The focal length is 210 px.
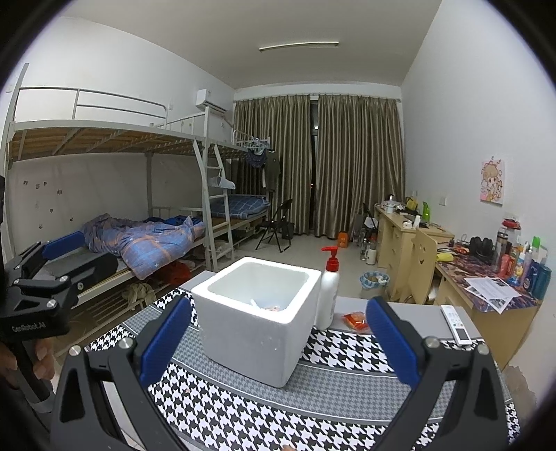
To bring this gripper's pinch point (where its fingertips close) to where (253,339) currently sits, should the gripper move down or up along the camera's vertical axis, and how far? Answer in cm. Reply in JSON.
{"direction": "down", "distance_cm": 11.4}

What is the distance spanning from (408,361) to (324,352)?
382 mm

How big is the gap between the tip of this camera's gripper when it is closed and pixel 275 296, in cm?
32.4

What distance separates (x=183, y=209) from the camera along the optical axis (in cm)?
231.4

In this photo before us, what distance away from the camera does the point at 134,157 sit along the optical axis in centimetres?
204.0

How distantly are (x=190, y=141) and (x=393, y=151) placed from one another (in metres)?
3.265

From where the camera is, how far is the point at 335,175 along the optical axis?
3.602 metres

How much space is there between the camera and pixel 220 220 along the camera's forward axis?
262.2 centimetres

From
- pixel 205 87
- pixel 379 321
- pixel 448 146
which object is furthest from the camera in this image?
pixel 205 87

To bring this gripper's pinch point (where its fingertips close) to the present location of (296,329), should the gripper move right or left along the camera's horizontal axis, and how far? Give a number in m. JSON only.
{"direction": "right", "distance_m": 0.025}

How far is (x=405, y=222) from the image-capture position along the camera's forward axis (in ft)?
5.494

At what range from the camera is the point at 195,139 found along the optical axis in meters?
1.789

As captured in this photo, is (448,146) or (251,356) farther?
(448,146)

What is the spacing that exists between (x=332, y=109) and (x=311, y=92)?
1.804 ft

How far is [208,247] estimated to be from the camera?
2.238 m

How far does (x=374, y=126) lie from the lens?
10.394ft

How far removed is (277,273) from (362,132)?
375.3 centimetres

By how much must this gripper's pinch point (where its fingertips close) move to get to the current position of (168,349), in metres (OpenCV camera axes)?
(-0.051, 0.015, -0.051)

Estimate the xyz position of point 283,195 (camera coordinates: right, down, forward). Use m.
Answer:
(0.100, -0.773, 4.008)

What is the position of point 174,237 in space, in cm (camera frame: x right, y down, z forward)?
(-82.7, 0.8, 156.0)

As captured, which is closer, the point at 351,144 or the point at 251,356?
the point at 251,356

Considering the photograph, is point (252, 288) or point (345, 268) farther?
point (345, 268)

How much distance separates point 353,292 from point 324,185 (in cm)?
225.5

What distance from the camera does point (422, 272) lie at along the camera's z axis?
1020 mm

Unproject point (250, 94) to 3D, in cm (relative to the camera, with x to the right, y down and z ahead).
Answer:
(-57.7, -296.6, 369.5)

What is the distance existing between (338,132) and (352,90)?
0.960 meters

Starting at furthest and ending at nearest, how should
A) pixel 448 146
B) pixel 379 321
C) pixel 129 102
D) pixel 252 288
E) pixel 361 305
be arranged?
pixel 129 102, pixel 448 146, pixel 361 305, pixel 252 288, pixel 379 321
